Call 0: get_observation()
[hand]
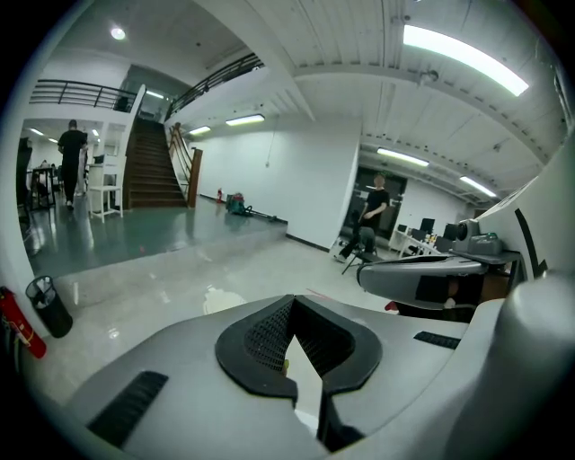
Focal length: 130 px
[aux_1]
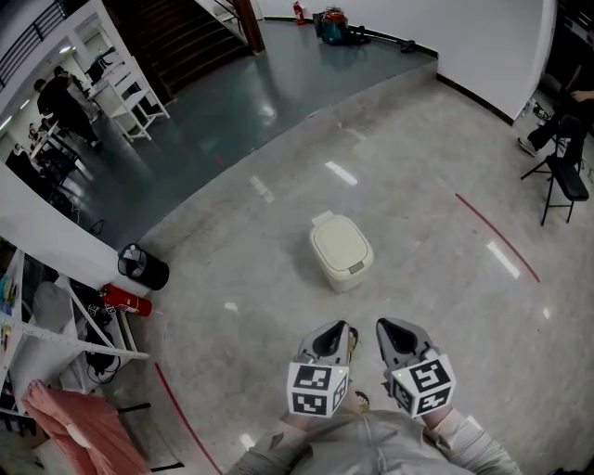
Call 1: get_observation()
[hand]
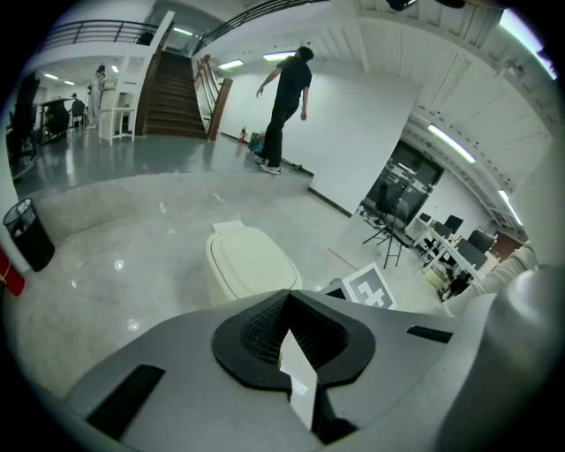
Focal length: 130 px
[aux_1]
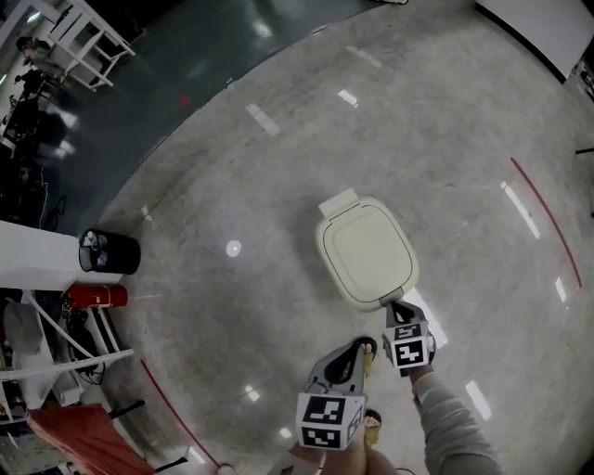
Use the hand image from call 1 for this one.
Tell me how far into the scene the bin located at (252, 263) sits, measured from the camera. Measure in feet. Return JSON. {"value_ft": 1.1}
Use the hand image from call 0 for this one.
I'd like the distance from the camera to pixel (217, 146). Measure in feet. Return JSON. {"value_ft": 12.3}
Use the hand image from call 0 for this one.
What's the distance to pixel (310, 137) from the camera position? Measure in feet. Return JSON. {"value_ft": 8.5}
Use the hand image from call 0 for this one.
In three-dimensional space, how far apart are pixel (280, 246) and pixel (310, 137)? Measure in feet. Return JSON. {"value_ft": 7.7}
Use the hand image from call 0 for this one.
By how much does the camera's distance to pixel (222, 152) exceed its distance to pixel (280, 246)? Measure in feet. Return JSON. {"value_ft": 3.9}
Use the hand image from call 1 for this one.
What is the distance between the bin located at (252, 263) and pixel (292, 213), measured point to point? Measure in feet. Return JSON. {"value_ft": 4.2}
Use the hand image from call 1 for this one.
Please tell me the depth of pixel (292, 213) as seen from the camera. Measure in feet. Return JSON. {"value_ft": 5.2}
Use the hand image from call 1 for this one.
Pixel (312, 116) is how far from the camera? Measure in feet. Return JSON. {"value_ft": 7.3}
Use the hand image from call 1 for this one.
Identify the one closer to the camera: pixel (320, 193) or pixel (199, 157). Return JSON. {"value": "pixel (199, 157)"}
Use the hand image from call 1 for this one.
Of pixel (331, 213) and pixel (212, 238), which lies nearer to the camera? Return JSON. {"value": "pixel (212, 238)"}
